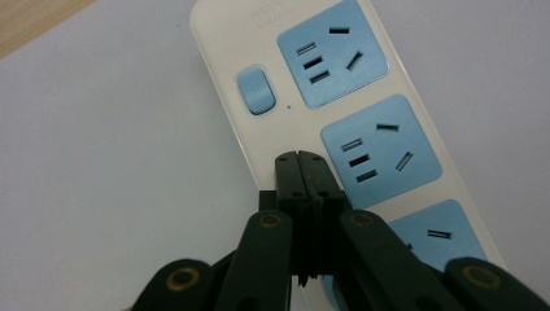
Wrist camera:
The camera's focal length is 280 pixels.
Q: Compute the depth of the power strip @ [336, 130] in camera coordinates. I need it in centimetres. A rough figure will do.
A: About 11 centimetres.
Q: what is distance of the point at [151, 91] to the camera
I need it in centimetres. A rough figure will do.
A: About 16 centimetres.
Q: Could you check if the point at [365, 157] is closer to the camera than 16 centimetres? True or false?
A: True.
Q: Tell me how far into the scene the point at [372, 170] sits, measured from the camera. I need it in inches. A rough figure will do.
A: About 4 inches.
